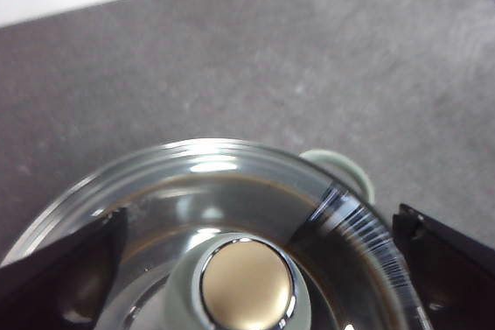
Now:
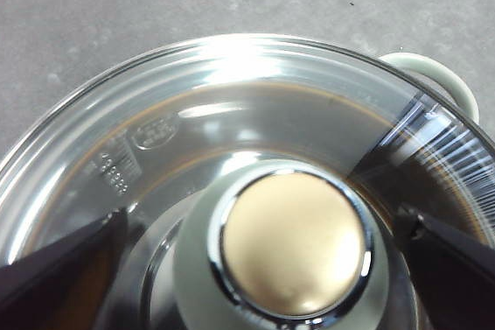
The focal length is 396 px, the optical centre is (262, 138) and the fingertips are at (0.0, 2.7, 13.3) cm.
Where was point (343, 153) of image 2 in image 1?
[281, 227]
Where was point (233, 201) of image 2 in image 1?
[210, 258]
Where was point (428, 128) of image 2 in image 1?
[343, 208]
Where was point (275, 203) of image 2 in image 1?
[236, 260]
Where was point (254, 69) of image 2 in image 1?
[213, 164]
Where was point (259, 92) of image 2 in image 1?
[217, 181]
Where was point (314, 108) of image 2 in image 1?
[257, 193]
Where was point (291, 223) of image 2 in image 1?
[247, 273]
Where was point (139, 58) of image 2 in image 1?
[129, 156]
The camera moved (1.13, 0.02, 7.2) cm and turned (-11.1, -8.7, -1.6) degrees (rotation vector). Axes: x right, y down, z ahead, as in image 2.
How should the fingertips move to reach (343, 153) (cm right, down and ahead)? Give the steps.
Same point in image 1: (281, 227)
Lens distortion: small
Corrected for the turn = (281, 227) rotated by (11.1, 8.7, 1.6) degrees = (340, 151)
Disparity in x = 340 - 343 = -3 px, too small to triangulate
Estimated depth ~ 22.9 cm
Right of the camera = (x - centre x) * depth / focal length = (343 - 262) * 22.9 / 396 = 4.7 cm
Down from the camera = (y - centre y) * depth / focal length = (153 - 138) * 22.9 / 396 = 0.9 cm
Offset = (right, down, depth) - fingertips = (4.7, 0.9, 22.9) - (0.0, 2.7, 13.3) = (4.7, -1.8, 9.6) cm
Between the fingers? no
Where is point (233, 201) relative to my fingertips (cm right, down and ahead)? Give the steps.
Same point in image 1: (210, 258)
Lens distortion: small
Corrected for the turn = (210, 258) rotated by (11.1, 8.7, 1.6) degrees = (269, 177)
Disparity in x = 269 - 233 = 36 px
Pixels from centre = 269 - 262 = 7 px
Depth = (focal length * move right - pixels from centre * move ahead) / disparity = (396 * 1.13 - 7 * 7.2) / 36 = (447.48 - 50.4) / 36 = 397.08 / 36 = 11.0 cm
Right of the camera = (x - centre x) * depth / focal length = (233 - 262) * 11.0 / 396 = -0.8 cm
Down from the camera = (y - centre y) * depth / focal length = (201 - 138) * 11.0 / 396 = 1.8 cm
Offset = (right, down, depth) - fingertips = (-0.8, 1.8, 11.0) - (0.0, 2.7, 13.3) = (-0.8, -0.9, -2.3) cm
Between the fingers? maybe
